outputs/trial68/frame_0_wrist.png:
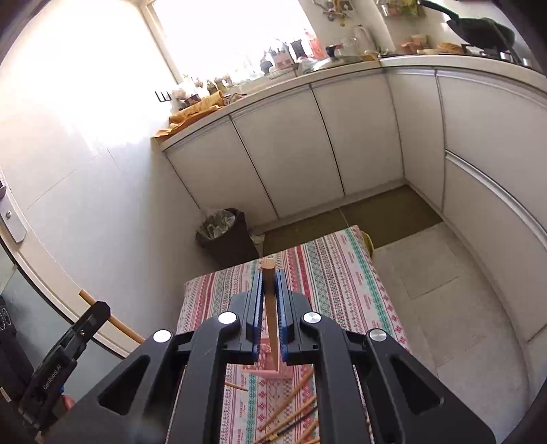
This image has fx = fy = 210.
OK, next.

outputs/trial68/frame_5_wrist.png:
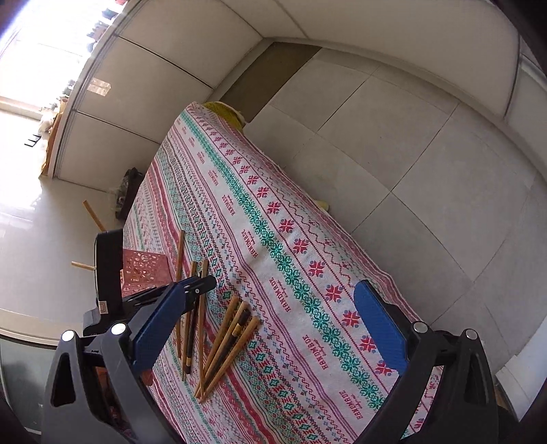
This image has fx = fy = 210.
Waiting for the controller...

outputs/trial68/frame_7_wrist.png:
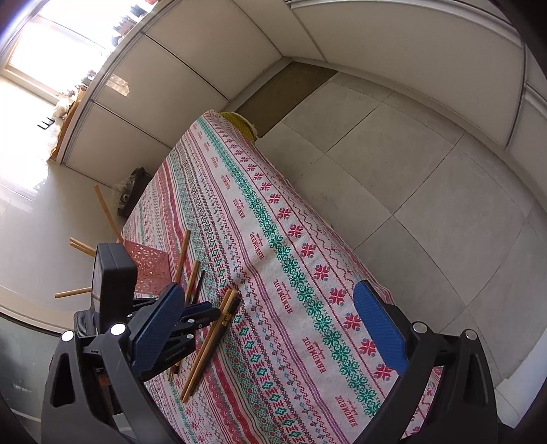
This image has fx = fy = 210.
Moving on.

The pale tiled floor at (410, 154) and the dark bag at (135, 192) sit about 42.6 inches from each other.
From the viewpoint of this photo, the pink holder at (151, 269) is 12.8 inches away.
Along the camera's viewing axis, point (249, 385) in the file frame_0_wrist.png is 14.6 inches out.
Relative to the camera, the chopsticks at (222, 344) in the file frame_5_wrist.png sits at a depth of 9.4 inches.
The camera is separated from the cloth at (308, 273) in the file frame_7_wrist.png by 8.0 inches.
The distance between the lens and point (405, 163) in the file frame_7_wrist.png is 18.2 inches.
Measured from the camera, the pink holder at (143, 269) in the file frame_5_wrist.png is 12.6 inches away.
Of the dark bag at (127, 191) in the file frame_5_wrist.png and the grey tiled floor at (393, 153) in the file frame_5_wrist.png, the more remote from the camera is the dark bag.
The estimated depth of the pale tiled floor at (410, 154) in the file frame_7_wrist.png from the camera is 18.1 inches.
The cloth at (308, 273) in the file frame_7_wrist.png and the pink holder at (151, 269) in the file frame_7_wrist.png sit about 10.9 inches from each other.
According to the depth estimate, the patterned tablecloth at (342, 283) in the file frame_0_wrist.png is 19.4 inches from the camera.
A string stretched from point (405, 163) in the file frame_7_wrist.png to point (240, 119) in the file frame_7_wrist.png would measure 20.0 inches.
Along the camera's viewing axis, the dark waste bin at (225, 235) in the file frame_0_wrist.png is 37.5 inches out.
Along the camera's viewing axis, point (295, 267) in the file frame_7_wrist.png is 8.4 inches out.
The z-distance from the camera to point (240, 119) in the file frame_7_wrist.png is 23.6 inches.
